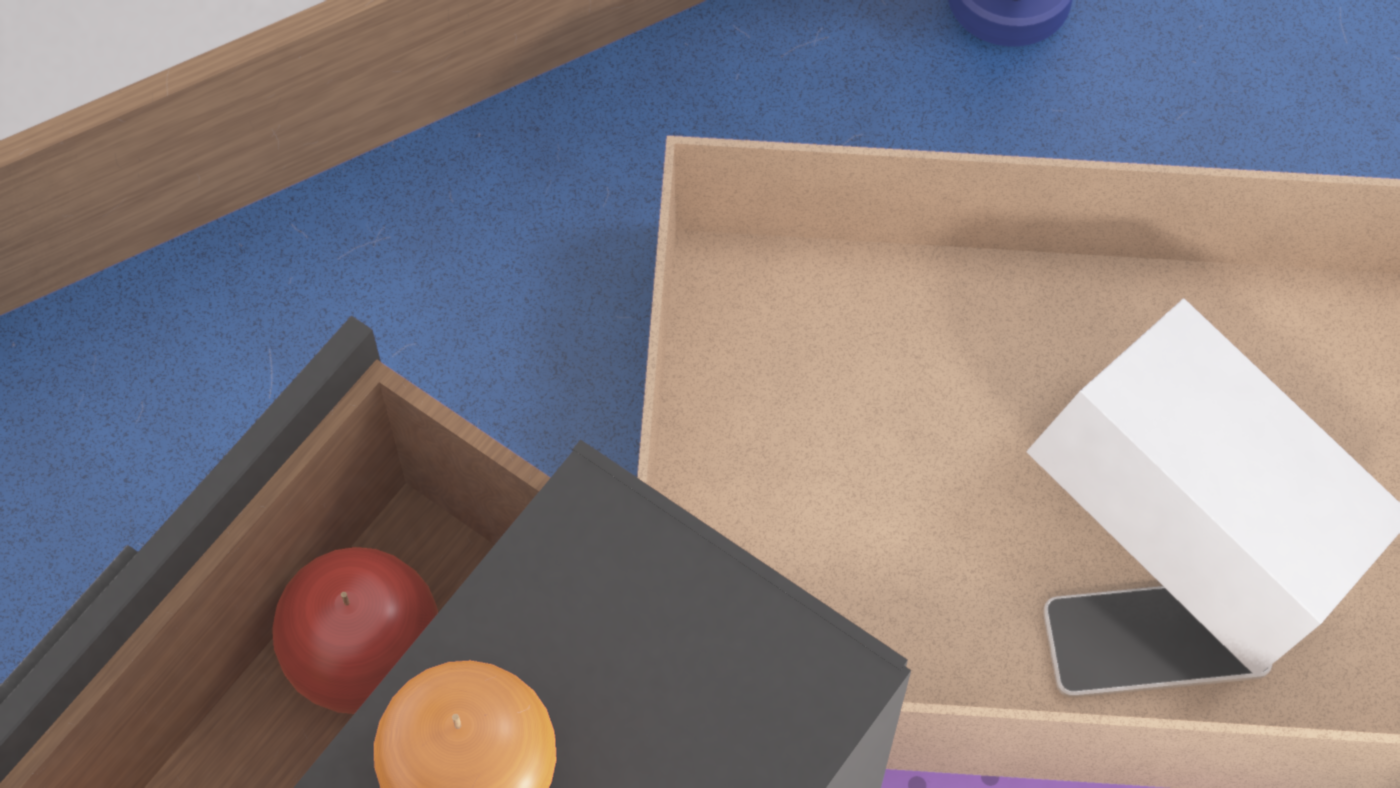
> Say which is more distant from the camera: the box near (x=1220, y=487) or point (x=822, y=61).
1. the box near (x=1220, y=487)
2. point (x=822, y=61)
2.
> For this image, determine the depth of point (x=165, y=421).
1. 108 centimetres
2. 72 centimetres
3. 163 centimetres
3.
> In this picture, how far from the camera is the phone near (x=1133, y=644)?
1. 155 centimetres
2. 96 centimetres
1.
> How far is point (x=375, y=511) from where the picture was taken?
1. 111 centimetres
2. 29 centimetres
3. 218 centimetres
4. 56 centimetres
1.
